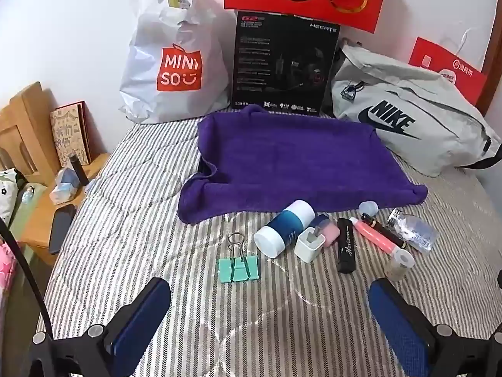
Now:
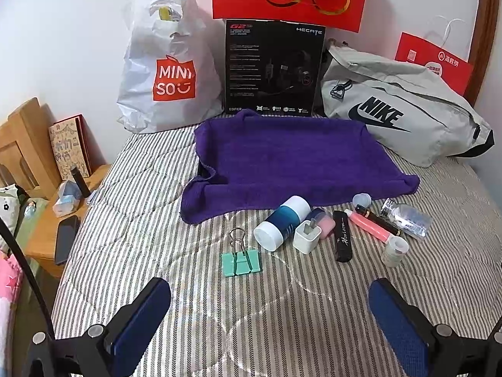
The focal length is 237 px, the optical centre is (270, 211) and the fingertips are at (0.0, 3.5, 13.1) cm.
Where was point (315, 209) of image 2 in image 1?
[320, 215]
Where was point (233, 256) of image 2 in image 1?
[231, 262]
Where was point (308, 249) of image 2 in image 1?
[310, 258]
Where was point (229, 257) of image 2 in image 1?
[226, 262]
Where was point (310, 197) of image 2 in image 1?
[315, 202]
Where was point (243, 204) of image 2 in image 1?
[244, 205]
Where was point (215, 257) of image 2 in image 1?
[211, 261]
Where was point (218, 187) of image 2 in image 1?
[219, 186]
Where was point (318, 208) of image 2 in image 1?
[323, 214]
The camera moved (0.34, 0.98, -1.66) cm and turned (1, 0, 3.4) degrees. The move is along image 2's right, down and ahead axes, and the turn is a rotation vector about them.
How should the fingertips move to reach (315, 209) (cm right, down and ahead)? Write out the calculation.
Same point in image 1: (320, 215)
Lens distortion: small
With the camera's turn undone = (320, 215) rotated by (-1, 0, -3.4) degrees = (320, 216)
Disparity in y = 216 - 209 = 7 px, too small to triangulate
Estimated depth ≈ 31.6 cm
Right of the camera ≈ 6.2 cm
Down from the camera ≈ -0.3 cm
Offset = (right, down, depth) - fingertips = (6.2, -0.3, 31.6) - (0.0, 3.5, 13.1) = (6.2, -3.8, 18.5) cm
Would the fingertips close on that exact spot? no
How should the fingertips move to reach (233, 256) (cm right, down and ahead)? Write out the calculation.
Same point in image 1: (231, 262)
Lens distortion: small
With the camera's turn undone = (231, 262) rotated by (-1, 0, -3.4) degrees = (234, 269)
Disparity in y = 269 - 256 = 13 px
Pixels from centre = 269 - 211 = 58 px
Depth = (focal length × move down - pixels from centre × move ahead) / disparity = (237 × 0.98 - 58 × (-1.66)) / 13 = (232.26 - (-96.28)) / 13 = 328.54 / 13 = 25.3 cm
Right of the camera = (x - centre x) × depth / focal length = (233 - 270) × 25.3 / 237 = -3.9 cm
Down from the camera = (y - centre y) × depth / focal length = (256 - 211) × 25.3 / 237 = 4.8 cm
Offset = (right, down, depth) - fingertips = (-3.9, 4.8, 25.3) - (0.0, 3.5, 13.1) = (-3.9, 1.3, 12.2) cm
Would the fingertips close on that exact spot? no
